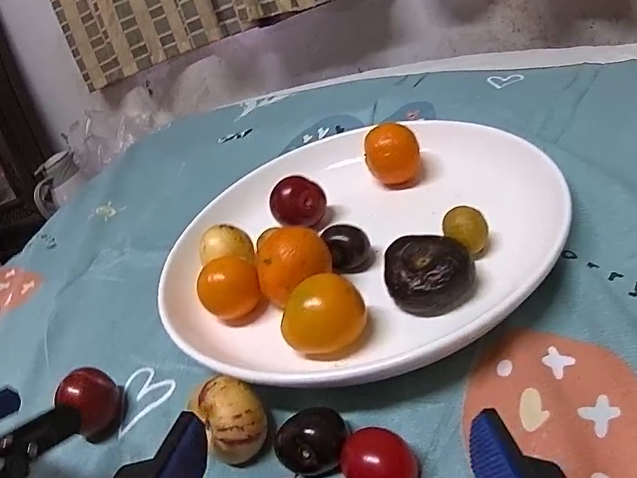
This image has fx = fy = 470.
<question>If this image were shown on a transparent display and viewed from its front, is the large round orange at pixel <291, 253> to the right or left of the dark wrinkled fruit at pixel <429, 270>?
1. left
2. right</question>
<answer>1. left</answer>
<question>If the dark wrinkled fruit at pixel <429, 270> were pushed directly toward the centre of the photo, which way would it move in the image, right or left?
1. right
2. left</question>
<answer>2. left</answer>
